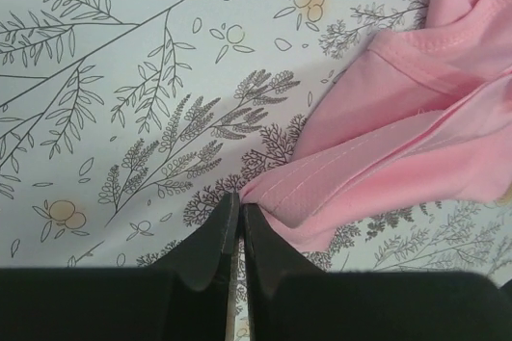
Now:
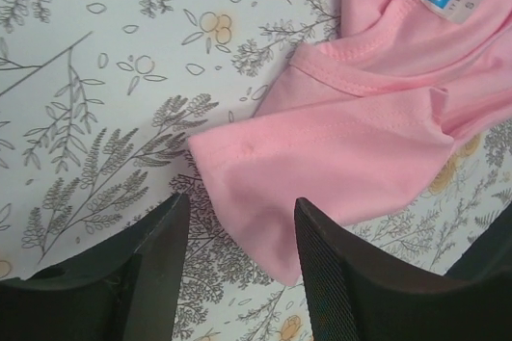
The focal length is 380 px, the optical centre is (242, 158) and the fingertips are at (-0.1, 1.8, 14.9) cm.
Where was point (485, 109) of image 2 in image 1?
out of view
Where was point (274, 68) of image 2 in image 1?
[358, 53]
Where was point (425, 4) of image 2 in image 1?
out of view
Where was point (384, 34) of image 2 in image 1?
[470, 29]
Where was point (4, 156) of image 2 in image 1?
[94, 110]
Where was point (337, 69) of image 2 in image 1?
[418, 60]
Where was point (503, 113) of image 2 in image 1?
out of view
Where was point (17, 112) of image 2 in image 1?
[112, 68]
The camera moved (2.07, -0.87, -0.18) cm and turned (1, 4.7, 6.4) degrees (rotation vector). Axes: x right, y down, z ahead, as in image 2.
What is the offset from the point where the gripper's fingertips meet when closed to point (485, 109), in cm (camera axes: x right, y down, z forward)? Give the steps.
Same point in image 1: out of view, so can't triangulate
Depth by eye ≈ 28.0 cm
Right of the camera ≈ 18.2 cm
Down from the camera ≈ -3.7 cm
From the fingertips = (right, down, depth) − fingertips = (18.2, -3.7, 28.0) − (-0.1, 1.8, 14.9) = (18.3, -5.5, 13.1) cm
Between the fingers? no
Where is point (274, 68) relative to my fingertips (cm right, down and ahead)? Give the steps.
Same point in image 1: (358, 53)
Lens distortion: small
Without the rotation = (358, 53) rotated by (-1, -4.7, -6.4) degrees = (313, 52)
Shift in x = 313 − 274 = 39 px
Pixels from centre = 313 − 242 = 71 px
Depth = (focal length × move right − pixels from centre × move ahead) ÷ shift = (380 × 2.07 − 71 × (-0.18)) ÷ 39 = (786.6 − (-12.78)) ÷ 39 = 799.38 ÷ 39 = 20.5 cm
Right of the camera = (x − centre x) × depth ÷ focal length = (274 − 242) × 20.5 ÷ 380 = 1.7 cm
Down from the camera = (y − centre y) × depth ÷ focal length = (68 − 158) × 20.5 ÷ 380 = -4.9 cm
From the fingertips = (right, down, depth) − fingertips = (1.7, -4.9, 20.5) − (-0.1, 1.8, 14.9) = (1.8, -6.7, 5.6) cm
Between the fingers? no
